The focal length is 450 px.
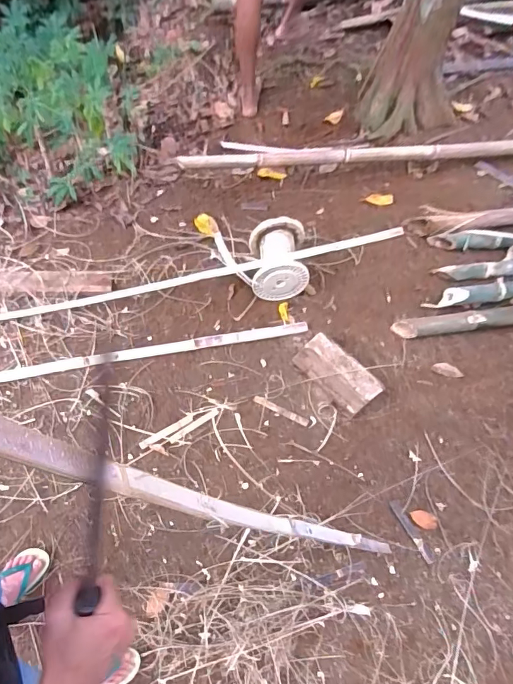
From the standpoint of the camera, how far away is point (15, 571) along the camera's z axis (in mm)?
1103

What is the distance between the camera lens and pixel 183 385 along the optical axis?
1.589 meters

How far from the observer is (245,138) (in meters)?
2.328

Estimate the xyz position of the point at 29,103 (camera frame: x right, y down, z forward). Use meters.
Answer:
(-1.001, -0.969, 2.103)

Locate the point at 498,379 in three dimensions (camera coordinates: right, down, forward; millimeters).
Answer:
(829, 185, 1823)

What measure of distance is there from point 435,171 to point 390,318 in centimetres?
67.4

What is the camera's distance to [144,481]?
41.4 cm

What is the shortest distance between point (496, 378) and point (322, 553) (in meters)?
0.923

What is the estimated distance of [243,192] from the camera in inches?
83.55

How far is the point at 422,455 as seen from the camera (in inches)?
62.34

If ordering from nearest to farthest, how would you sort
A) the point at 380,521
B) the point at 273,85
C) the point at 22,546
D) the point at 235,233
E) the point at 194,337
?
1. the point at 22,546
2. the point at 380,521
3. the point at 194,337
4. the point at 235,233
5. the point at 273,85

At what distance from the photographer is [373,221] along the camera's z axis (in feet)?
6.831

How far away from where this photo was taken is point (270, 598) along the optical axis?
48.11 inches

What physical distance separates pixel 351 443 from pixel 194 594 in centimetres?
73.0

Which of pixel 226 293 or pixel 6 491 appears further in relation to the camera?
pixel 226 293

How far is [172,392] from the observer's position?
1.569 meters

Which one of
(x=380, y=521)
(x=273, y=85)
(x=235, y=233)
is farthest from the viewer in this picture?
(x=273, y=85)

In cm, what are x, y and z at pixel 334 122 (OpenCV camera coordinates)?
(28.6, -88.5, 241.6)

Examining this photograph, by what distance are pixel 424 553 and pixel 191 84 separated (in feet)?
7.430

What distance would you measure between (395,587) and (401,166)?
1.632m

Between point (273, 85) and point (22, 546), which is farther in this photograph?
point (273, 85)

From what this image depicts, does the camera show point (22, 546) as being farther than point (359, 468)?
No

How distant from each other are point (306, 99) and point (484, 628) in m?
2.266
